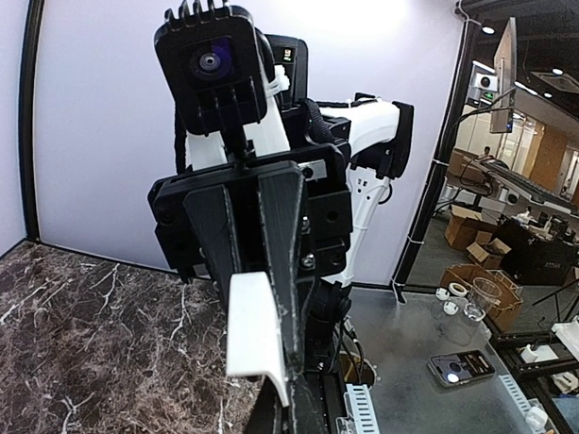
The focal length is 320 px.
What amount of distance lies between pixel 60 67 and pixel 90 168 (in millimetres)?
267

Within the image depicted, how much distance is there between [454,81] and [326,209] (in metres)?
0.65

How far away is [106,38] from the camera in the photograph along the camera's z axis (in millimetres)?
569

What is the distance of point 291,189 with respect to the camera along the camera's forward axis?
132 millimetres

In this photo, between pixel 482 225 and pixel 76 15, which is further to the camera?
pixel 482 225

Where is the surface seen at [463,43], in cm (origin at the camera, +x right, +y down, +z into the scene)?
(39.6, -38.9, 58.8)

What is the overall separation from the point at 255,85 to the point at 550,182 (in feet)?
16.25

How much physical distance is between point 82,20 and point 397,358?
1.01 meters

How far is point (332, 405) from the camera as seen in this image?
0.46 metres

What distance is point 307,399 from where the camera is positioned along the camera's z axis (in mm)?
75

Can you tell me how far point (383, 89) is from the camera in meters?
0.64

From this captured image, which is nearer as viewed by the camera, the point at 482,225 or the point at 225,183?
the point at 225,183

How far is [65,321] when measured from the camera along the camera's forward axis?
1.566 ft

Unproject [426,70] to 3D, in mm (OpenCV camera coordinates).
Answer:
(303, -321, 620)

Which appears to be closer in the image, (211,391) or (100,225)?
(211,391)

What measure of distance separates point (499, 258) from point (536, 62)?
9.393 feet

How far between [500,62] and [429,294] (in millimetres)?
624

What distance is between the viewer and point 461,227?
3.23 meters

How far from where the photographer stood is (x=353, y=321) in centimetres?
67.9

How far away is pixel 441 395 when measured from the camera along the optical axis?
0.50 metres

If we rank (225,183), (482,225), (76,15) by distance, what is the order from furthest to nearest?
(482,225) → (76,15) → (225,183)

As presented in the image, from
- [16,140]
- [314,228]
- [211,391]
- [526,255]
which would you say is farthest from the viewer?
[526,255]

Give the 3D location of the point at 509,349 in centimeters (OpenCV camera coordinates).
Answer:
(55.4, 33.0, 63.6)
